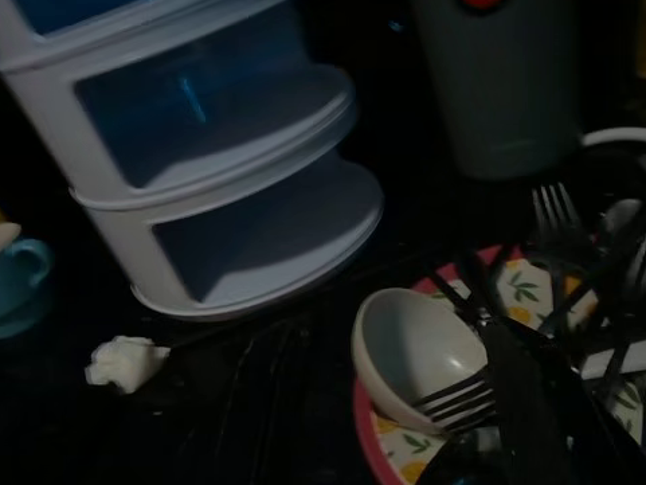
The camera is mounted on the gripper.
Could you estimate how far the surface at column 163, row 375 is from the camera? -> The camera is separated from the surface at column 163, row 375 by 38.5cm.
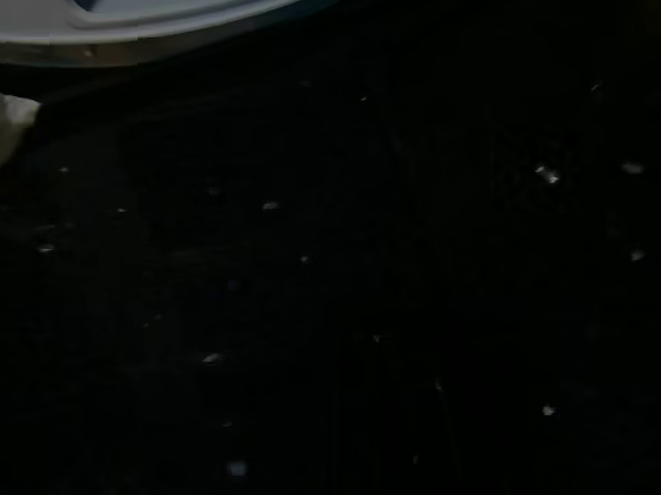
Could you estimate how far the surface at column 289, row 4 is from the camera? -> The camera is separated from the surface at column 289, row 4 by 26.5cm.
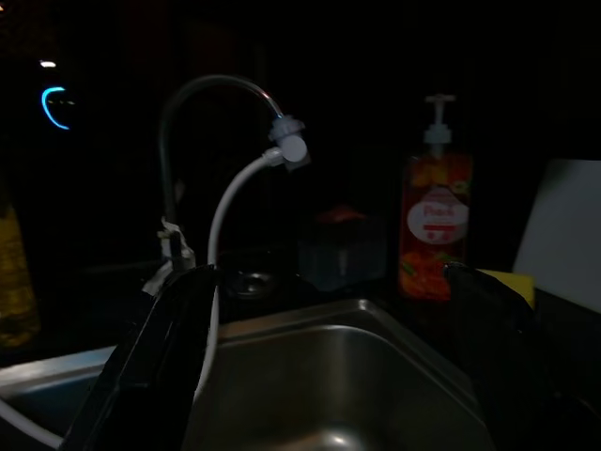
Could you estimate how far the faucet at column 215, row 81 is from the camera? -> The camera is separated from the faucet at column 215, row 81 by 41.7cm.
